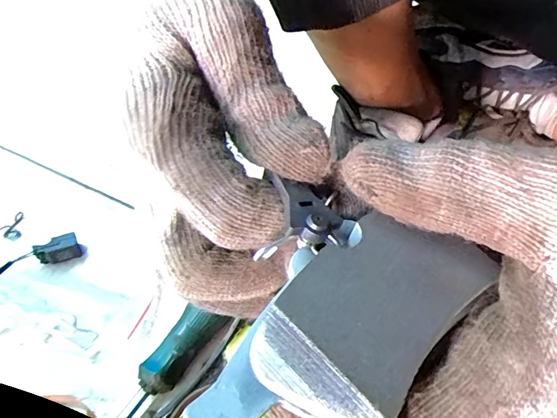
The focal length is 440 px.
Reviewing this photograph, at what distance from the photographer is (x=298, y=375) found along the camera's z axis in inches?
4.17

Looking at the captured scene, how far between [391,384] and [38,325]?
275 millimetres

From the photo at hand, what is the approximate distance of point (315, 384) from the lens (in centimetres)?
10.5

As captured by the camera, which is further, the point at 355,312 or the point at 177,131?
the point at 177,131

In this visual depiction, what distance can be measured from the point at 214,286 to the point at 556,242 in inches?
4.27

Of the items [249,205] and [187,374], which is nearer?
[249,205]

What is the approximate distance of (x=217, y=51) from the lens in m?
0.14

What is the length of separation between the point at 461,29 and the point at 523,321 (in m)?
0.36

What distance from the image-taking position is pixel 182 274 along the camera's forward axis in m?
0.16

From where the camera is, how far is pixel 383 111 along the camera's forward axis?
266 mm

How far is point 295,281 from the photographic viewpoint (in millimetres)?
117

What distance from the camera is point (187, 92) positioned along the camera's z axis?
14.5 cm

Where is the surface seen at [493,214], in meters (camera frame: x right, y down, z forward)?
(0.058, 0.002, 0.116)

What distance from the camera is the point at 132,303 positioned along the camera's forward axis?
326 mm

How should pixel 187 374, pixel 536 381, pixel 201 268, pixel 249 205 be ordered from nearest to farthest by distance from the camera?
1. pixel 536 381
2. pixel 249 205
3. pixel 201 268
4. pixel 187 374

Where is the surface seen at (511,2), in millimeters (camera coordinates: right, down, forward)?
(160, -142, 295)

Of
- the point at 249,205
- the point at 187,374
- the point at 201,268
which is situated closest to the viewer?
the point at 249,205

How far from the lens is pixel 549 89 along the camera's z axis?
37.3 cm

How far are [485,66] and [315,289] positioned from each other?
36.3 cm

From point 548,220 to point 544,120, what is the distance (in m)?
0.33

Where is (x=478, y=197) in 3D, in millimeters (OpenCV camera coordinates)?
(54, -3, 117)

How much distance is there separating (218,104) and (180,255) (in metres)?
0.05
